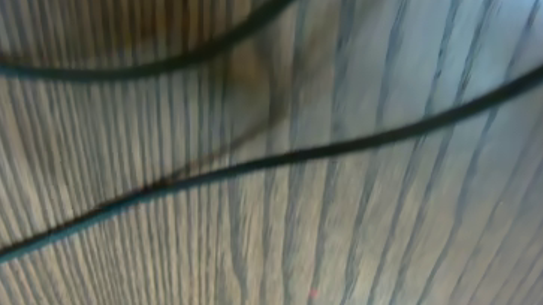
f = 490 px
viewer distance to the spot at (430, 75):
5 inches
line length the spot at (240, 241) to the spot at (11, 301):
3 inches
the spot at (11, 301) depth (from camera):
6 inches
d_depth(the spot at (240, 241), the spot at (400, 105)):
1 inch
